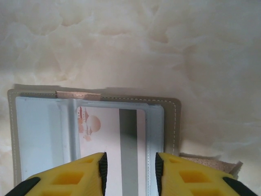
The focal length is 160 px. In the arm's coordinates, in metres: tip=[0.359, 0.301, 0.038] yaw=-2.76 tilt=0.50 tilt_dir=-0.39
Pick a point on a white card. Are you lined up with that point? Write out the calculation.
White card: at (102, 143)
Spot straight below the gripper: (140, 149)
Error right in the picture ≈ -0.029 m
Error up in the picture ≈ 0.001 m
Picture right, in the arm's axes = (cos(yaw), sin(yaw)) = (cos(-2.76), sin(-2.76)) = (-0.928, -0.372)
Picture up, in the arm's axes = (-sin(yaw), cos(yaw)) = (0.372, -0.928)
Move = error right × picture right + error up × picture up = -0.029 × (-0.928, -0.372) + 0.001 × (0.372, -0.928) = (0.027, 0.010) m
Target = tip + move = (0.359, 0.301) + (0.027, 0.010) = (0.386, 0.311) m
Length of the move = √(0.027² + 0.010²) = 0.029 m
Lined up (within 0.02 m)? 0.029 ≥ 0.02, so no
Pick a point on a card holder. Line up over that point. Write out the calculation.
Card holder: at (172, 123)
Spot straight below the gripper: (140, 149)
Error right in the picture ≈ 0.020 m
Error up in the picture ≈ 0.018 m
Picture right, in the arm's axes = (cos(yaw), sin(yaw)) = (cos(-2.76), sin(-2.76)) = (-0.928, -0.372)
Picture up, in the arm's axes = (-sin(yaw), cos(yaw)) = (0.372, -0.928)
Move = error right × picture right + error up × picture up = 0.020 × (-0.928, -0.372) + 0.018 × (0.372, -0.928) = (-0.012, -0.024) m
Target = tip + move = (0.359, 0.301) + (-0.012, -0.024) = (0.347, 0.277) m
Length of the move = √((-0.012)² + (-0.024)²) = 0.027 m
Lined up before moving (within 0.02 m)? 0.027 ≥ 0.02, so no
